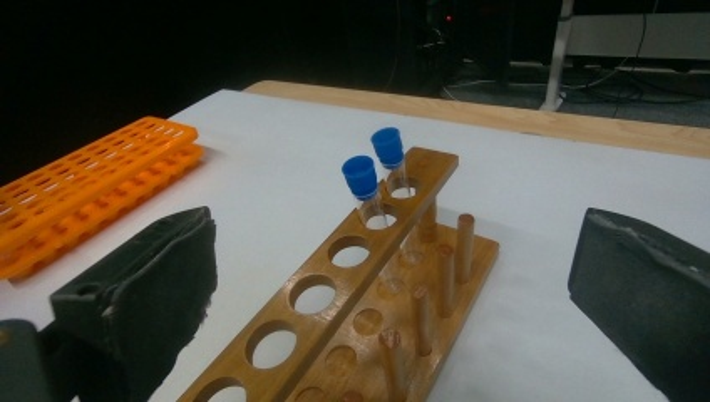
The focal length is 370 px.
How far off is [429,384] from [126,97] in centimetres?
116.8

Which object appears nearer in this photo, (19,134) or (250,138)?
(250,138)

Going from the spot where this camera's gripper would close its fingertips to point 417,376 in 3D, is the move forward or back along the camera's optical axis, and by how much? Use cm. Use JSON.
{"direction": "forward", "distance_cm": 9.3}

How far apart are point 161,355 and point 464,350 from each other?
7.87 inches

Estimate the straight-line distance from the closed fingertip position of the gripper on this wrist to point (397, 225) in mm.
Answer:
90

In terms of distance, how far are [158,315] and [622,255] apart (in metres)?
0.089

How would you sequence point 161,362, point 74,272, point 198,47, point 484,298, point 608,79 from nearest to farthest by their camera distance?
point 161,362, point 484,298, point 74,272, point 198,47, point 608,79

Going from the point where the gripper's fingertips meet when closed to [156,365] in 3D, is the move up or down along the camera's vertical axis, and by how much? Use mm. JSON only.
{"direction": "down", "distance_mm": 24}

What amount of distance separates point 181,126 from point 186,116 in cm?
18.1

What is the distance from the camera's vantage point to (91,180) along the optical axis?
1.278 ft

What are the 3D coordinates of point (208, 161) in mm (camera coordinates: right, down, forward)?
(-192, -51, 478)

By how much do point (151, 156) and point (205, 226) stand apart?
39.2cm

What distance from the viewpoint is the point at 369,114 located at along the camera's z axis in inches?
19.95

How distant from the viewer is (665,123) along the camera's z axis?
4.645 ft

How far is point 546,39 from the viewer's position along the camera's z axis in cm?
190.0

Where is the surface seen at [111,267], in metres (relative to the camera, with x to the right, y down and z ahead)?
(-0.042, 0.011, 0.062)

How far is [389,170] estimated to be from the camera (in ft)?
0.679

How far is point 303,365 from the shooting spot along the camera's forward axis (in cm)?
15.0

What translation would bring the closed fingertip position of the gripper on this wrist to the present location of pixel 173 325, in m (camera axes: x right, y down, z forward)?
(-0.045, 0.018, -0.040)

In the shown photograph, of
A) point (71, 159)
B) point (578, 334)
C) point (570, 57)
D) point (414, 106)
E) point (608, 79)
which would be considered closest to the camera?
point (578, 334)

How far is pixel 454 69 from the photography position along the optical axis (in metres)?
2.060

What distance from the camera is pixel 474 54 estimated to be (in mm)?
1937

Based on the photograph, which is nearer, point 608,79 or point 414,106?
point 414,106

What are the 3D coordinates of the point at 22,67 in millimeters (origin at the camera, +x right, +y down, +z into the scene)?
(-759, -303, 829)

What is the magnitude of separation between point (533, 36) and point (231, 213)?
6.815 ft

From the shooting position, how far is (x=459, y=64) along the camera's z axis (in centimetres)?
209.9

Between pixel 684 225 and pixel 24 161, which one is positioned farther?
pixel 24 161
